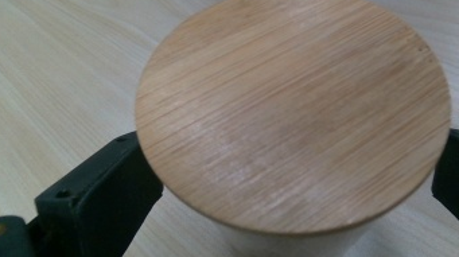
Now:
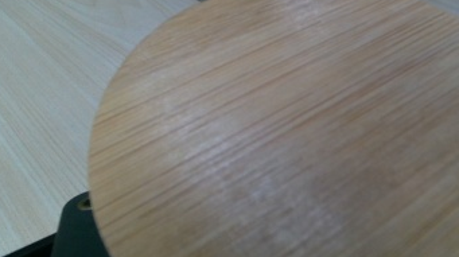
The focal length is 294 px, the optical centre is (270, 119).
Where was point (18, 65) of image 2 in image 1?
[24, 44]
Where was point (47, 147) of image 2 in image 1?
[55, 109]
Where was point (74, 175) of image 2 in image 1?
[80, 130]
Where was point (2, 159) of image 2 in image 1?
[17, 121]
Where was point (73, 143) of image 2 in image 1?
[77, 105]
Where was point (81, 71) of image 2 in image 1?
[81, 47]
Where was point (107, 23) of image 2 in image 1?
[101, 5]
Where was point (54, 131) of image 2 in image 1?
[60, 96]
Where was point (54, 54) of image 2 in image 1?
[56, 34]
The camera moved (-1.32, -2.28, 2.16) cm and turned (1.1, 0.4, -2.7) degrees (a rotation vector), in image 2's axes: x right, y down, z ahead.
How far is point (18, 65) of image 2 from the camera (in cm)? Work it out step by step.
In image 1: (24, 44)
Lens distortion: small
Corrected for the turn = (24, 44) rotated by (-1.1, -0.4, 2.7) degrees = (25, 38)
Parallax in y = 38 - 65 = -27 px
Pixels from centre = 38 - 119 = -81 px
Depth = (focal length × move down - pixels from centre × move ahead) / parallax = (294 × (-2.28) - (-81) × 2.16) / (-27) = (-670.32 - (-174.96)) / (-27) = -495.36 / (-27) = 18.3 cm
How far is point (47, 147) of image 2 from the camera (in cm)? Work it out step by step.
In image 1: (55, 109)
Lens distortion: small
Corrected for the turn = (55, 109) rotated by (-1.1, -0.4, 2.7) degrees = (53, 104)
Parallax in y = 104 - 147 = -43 px
Pixels from centre = 104 - 119 = -15 px
Depth = (focal length × move down - pixels from centre × move ahead) / parallax = (294 × (-2.28) - (-15) × 2.16) / (-43) = (-670.32 - (-32.4)) / (-43) = -637.92 / (-43) = 14.8 cm
